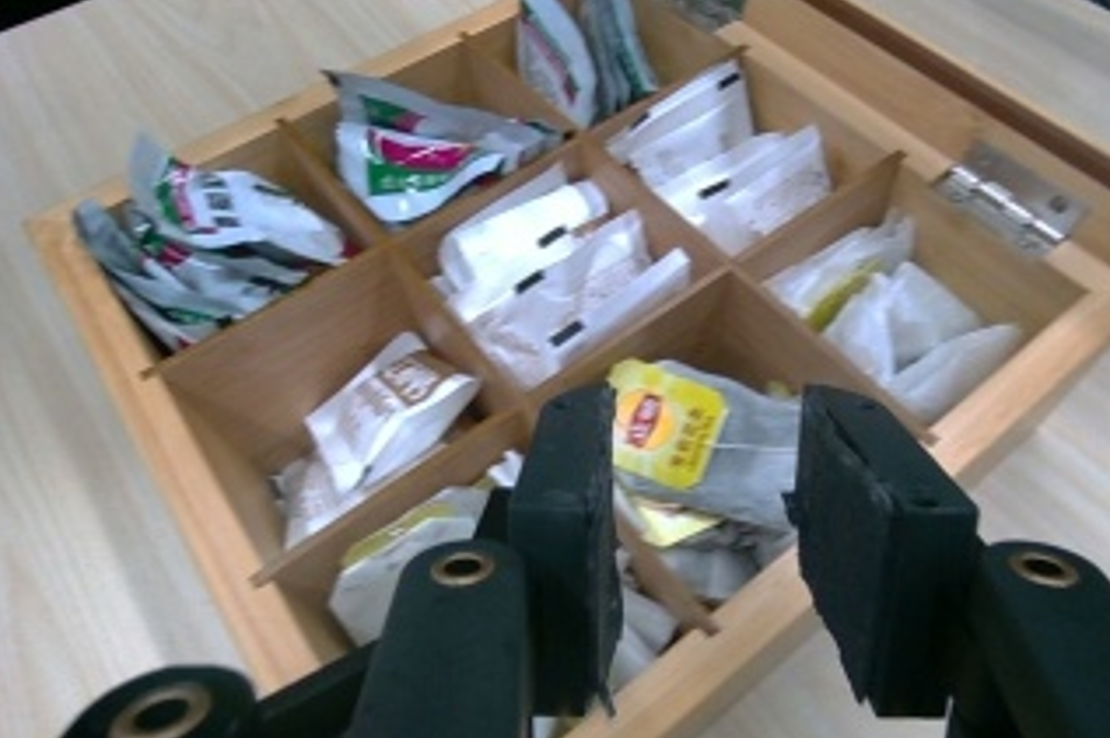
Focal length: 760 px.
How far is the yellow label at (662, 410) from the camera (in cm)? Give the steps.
Actual size: about 2.7 cm
Edge pixels: (638, 474), (675, 376)
Size in pixels = sqrt((675 - 638)^2 + (474 - 376)^2) = 105 px
Distance from the camera = focal length * actual size / size in pixels = 760 * 2.7 / 105 = 19.5 cm
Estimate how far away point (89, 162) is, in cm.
34.7
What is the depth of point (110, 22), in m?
0.403
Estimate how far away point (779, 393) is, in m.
0.217
